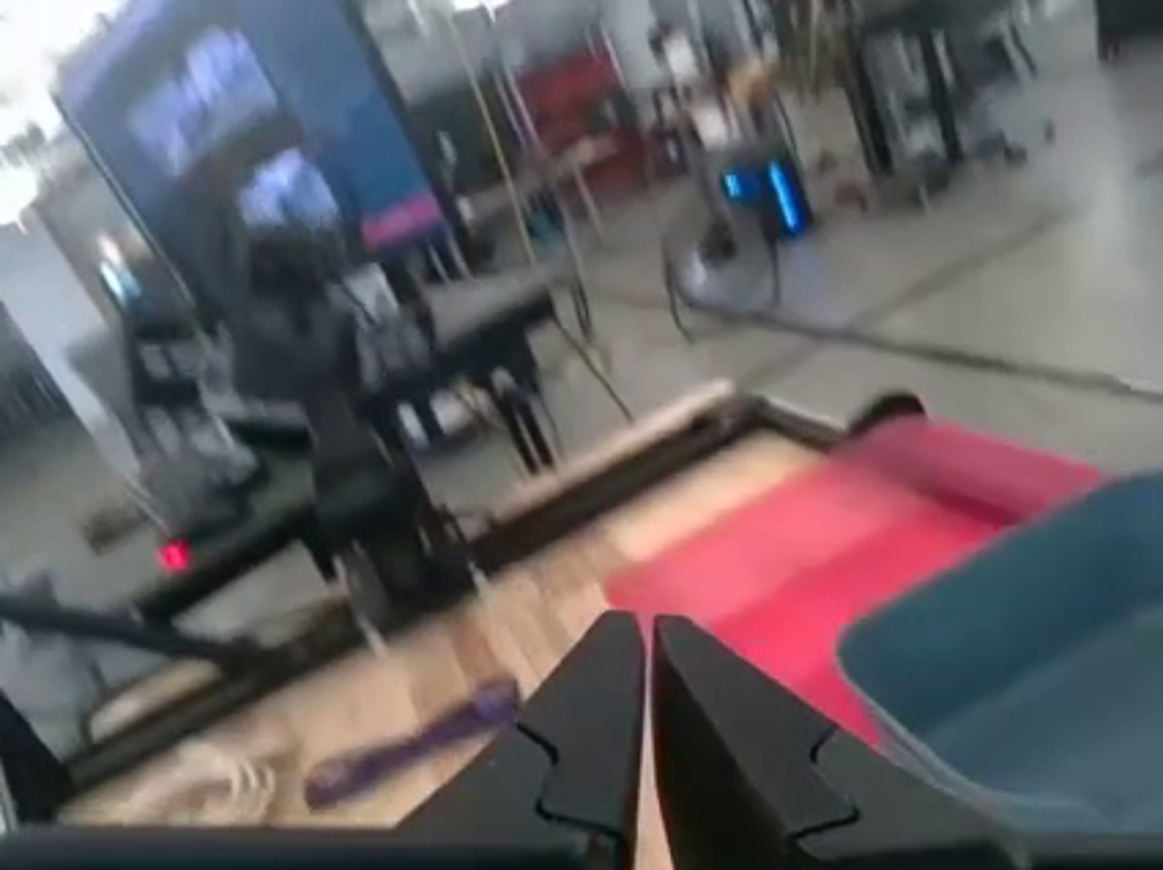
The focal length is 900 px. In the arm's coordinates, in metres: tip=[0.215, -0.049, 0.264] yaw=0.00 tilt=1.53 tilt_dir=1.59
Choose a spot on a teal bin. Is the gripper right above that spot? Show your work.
Teal bin: pixel (1137, 679)
Spot straight below the gripper: below the picture
Gap right in the picture: about 0.175 m
Gap up in the picture: about 0.270 m
Picture right, in the arm's axes = (cos(yaw), sin(yaw)) = (cos(0.00), sin(0.00)) = (1.000, 0.000)
Picture up, in the arm's axes = (-sin(yaw), cos(yaw)) = (0.000, 1.000)
Move = gap right * picture right + gap up * picture up = 0.175 * (1.000, 0.000) + 0.270 * (0.000, 1.000) = (0.175, 0.270) m
Goal = tip + move = (0.215, -0.049) + (0.175, 0.270) = (0.390, 0.221) m
Distance to move = sqrt(0.175^2 + 0.270^2) = 0.322 m
Lined up (within 0.02 m)? 0.322 >= 0.02, so no
